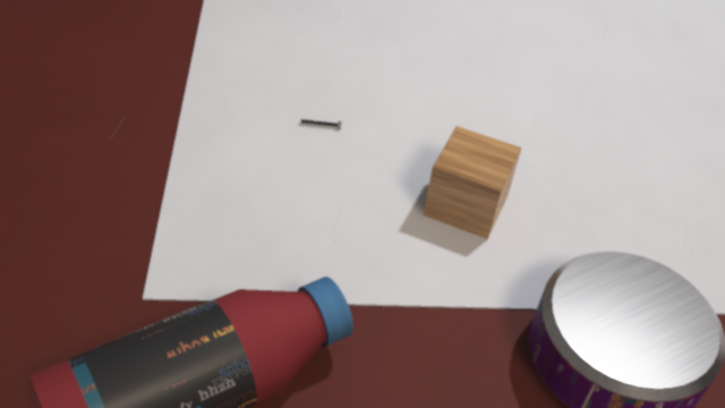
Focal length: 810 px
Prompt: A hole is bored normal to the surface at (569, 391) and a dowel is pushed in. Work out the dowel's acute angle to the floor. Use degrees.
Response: 0 deg.

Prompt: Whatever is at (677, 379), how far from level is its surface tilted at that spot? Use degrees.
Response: 1 deg.

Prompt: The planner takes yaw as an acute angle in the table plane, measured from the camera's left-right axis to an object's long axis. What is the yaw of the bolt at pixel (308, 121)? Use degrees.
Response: 5 deg.

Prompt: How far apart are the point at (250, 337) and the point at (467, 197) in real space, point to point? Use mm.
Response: 152 millimetres.

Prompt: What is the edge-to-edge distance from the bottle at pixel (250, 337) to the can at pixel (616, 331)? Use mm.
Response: 88 millimetres.

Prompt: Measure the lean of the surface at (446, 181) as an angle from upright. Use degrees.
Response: 0 deg.

